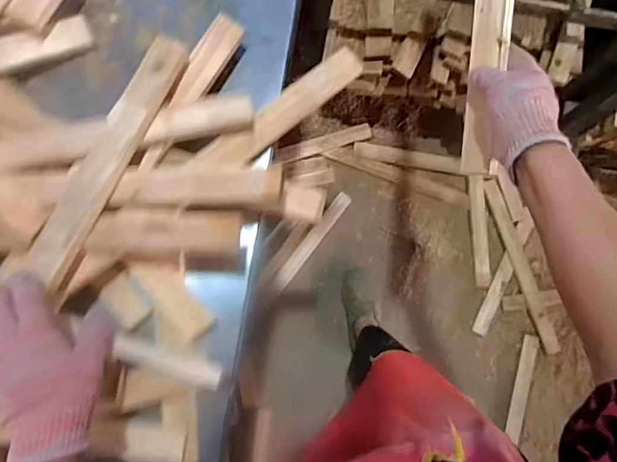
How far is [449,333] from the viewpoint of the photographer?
4.527 ft

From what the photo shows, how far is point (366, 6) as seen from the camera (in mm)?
1147

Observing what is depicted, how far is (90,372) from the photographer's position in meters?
0.447

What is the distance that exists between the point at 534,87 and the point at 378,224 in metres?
0.934

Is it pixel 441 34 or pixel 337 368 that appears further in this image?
pixel 337 368

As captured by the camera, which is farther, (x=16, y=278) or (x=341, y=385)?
(x=341, y=385)

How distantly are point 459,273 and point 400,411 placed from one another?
0.788 meters

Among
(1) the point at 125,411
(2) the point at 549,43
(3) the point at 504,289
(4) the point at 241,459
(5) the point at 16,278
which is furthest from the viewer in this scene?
(3) the point at 504,289

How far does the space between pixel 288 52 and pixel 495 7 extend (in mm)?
270

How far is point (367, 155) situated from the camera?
4.660ft

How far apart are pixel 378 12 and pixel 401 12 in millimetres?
54

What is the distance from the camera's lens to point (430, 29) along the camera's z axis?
1130 mm

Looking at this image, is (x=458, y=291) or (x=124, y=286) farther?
(x=458, y=291)

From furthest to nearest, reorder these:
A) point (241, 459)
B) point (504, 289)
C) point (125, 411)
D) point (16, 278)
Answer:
point (504, 289)
point (241, 459)
point (125, 411)
point (16, 278)

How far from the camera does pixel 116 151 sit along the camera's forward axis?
1.811ft

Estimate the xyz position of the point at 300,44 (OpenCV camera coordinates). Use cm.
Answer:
(-1.8, -43.7, 113.5)

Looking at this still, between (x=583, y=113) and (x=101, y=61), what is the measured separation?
1.153 meters

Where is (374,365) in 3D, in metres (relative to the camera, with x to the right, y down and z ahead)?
(0.125, 0.256, 0.895)

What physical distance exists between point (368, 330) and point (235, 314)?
754mm

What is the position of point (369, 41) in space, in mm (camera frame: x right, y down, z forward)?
(144, -440, 1128)

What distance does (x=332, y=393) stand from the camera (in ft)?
4.269

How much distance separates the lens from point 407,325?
4.574 feet

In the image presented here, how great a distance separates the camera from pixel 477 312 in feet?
4.570
